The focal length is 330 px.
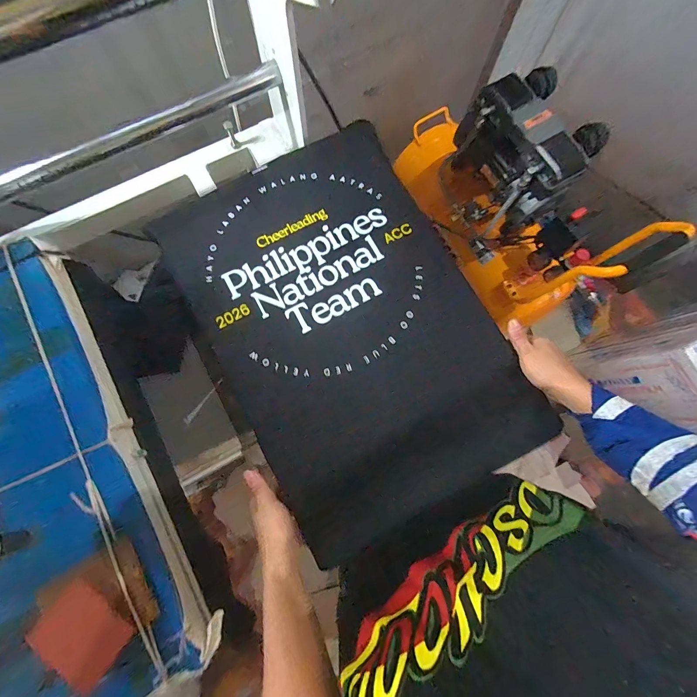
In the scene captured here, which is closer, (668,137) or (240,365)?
(240,365)

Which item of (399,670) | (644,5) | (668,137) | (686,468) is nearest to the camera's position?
(399,670)

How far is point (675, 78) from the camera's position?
0.89 m

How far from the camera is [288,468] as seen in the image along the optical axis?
18.64 inches

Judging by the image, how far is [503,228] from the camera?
869mm

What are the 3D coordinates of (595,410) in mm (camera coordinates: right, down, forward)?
(310, 78, 421)

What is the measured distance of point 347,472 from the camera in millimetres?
479

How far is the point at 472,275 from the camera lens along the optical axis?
997mm

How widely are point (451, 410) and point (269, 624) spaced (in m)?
0.35

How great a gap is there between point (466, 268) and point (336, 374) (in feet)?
2.25

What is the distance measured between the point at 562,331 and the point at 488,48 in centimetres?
109.9

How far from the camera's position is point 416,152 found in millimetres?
1057

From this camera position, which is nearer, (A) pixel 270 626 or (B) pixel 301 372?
(A) pixel 270 626

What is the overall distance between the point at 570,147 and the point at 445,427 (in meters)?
0.65

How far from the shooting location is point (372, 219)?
54.4cm

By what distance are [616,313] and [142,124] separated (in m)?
1.77

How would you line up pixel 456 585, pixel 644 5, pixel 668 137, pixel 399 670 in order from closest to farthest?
pixel 399 670
pixel 456 585
pixel 644 5
pixel 668 137

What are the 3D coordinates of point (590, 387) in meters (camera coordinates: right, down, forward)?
(0.315, 0.051, 0.436)

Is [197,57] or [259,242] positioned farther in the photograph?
[197,57]

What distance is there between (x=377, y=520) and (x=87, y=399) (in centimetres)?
41.4

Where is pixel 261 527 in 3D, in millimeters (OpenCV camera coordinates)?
(-112, 229, 430)

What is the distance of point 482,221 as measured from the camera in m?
0.92

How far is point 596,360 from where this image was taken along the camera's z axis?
106.5 cm
